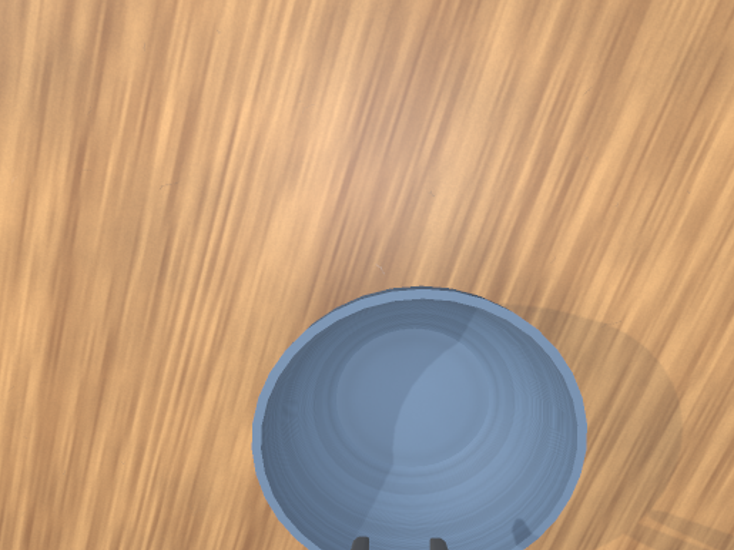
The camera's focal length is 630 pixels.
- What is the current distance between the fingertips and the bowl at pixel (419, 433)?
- 69mm
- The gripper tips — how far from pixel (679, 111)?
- 162mm
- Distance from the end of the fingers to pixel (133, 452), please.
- 125mm
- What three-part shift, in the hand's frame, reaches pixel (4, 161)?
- 133mm to the left, then 96mm up, then 67mm forward
